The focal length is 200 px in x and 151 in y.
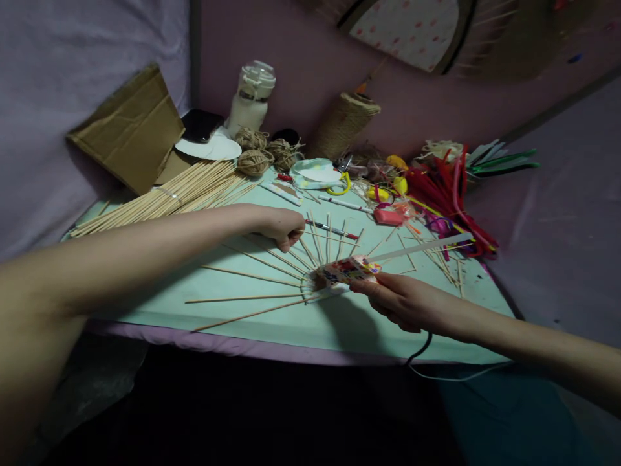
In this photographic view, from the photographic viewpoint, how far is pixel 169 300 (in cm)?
22.3

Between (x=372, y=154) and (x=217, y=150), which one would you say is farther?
(x=372, y=154)

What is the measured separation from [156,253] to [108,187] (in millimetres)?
219

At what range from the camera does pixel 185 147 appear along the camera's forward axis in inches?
13.95

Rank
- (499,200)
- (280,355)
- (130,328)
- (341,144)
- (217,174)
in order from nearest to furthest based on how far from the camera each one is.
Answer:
(130,328) < (280,355) < (217,174) < (341,144) < (499,200)

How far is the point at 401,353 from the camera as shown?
32.5cm

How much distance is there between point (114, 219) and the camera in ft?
0.697

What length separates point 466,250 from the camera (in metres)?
0.575

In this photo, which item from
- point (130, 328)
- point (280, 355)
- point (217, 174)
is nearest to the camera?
point (130, 328)

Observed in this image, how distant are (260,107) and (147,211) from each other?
0.388 metres

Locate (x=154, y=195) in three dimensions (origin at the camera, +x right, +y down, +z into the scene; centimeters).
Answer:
(-23.5, -7.7, 26.3)

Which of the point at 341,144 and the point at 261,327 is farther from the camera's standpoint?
the point at 341,144

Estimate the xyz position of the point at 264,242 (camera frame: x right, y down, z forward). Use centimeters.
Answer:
(-7.8, 2.1, 33.5)

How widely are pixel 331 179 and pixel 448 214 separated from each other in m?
0.309

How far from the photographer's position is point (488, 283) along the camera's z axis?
0.540m

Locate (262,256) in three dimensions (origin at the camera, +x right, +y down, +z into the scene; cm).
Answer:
(-7.8, 5.0, 31.9)

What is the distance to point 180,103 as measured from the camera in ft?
1.261

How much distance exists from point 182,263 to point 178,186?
216 millimetres

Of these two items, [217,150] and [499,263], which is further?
[499,263]

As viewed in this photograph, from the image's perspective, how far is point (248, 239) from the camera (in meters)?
0.319

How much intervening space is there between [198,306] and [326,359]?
0.635 feet

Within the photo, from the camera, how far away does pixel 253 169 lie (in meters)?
0.402

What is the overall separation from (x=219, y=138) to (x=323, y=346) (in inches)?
21.78
